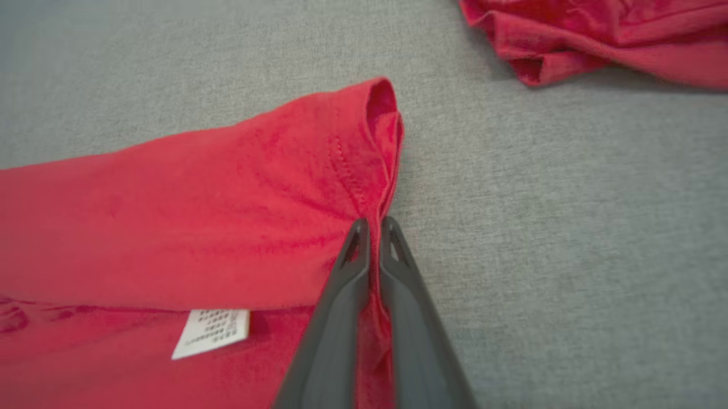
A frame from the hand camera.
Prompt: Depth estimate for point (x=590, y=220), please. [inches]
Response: 4.4 inches or so.

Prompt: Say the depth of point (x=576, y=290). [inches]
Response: I'd say 4.1 inches.

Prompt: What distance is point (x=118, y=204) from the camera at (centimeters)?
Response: Roughly 13.0 centimeters from the viewpoint.

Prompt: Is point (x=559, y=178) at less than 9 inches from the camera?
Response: yes

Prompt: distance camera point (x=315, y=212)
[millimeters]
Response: It's roughly 113 millimeters from the lens.

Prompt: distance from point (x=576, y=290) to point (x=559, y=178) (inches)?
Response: About 1.8 inches.

